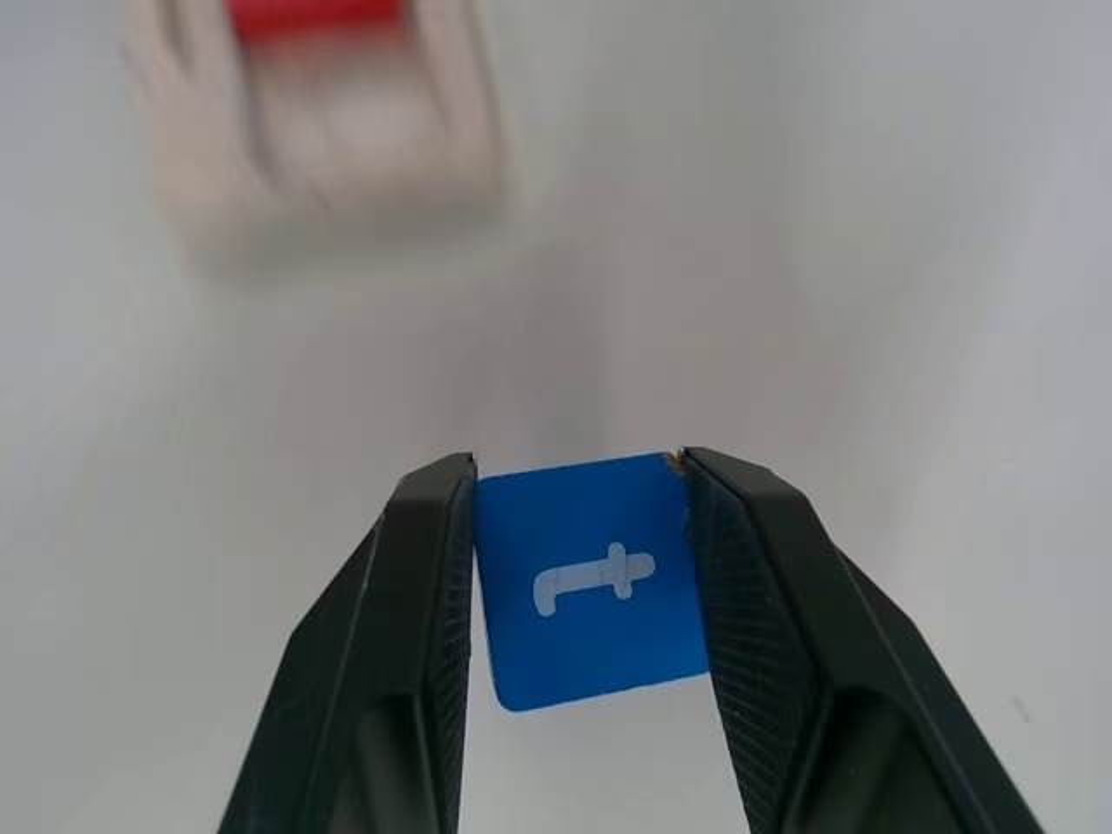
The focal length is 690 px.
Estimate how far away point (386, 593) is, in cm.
6.6
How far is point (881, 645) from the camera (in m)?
0.060
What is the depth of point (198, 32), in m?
0.125
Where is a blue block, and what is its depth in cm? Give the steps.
Position in the image: (574, 539)
Opposite edges: (573, 465), (605, 692)
Size in pixels = √((605 − 573)² + (692 − 465)²) = 229 px
True size ≈ 3.2 cm
Depth = focal length × true size ÷ size in pixels = 690 × 3.2 ÷ 229 = 9.6 cm
